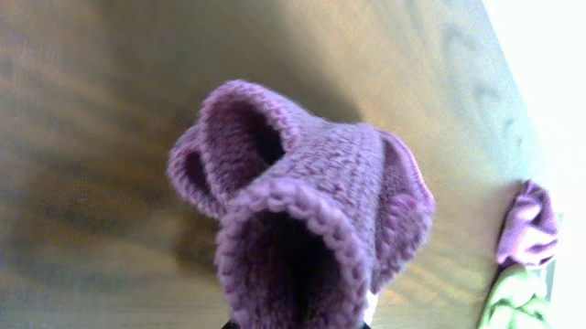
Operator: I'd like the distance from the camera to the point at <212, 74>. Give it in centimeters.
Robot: I'd estimate 12.9 cm.
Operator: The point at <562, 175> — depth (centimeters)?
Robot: It's 78.8 cm away.
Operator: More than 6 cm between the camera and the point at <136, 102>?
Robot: Yes.
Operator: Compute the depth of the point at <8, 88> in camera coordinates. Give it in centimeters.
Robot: Roughly 8.7 cm.
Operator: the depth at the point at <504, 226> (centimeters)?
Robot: Depth: 46.7 cm.
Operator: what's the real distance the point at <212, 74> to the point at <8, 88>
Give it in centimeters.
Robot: About 6.7 cm apart.
